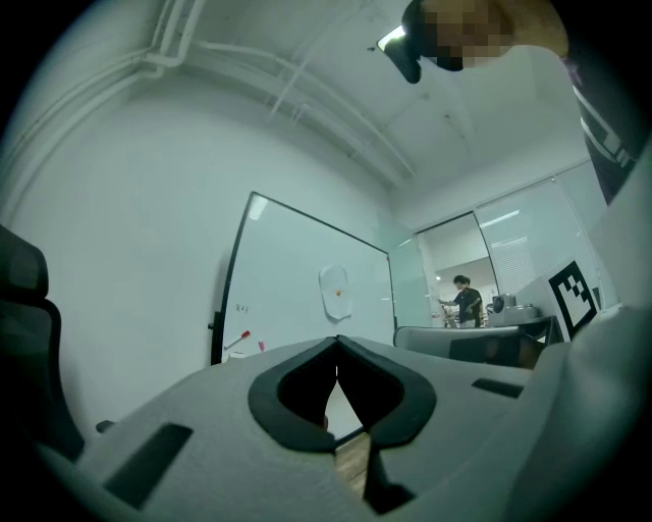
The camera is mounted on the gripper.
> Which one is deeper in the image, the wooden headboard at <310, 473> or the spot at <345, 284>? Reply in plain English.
I can't answer that: there isn't a wooden headboard in the photo.
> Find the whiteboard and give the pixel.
<306, 296>
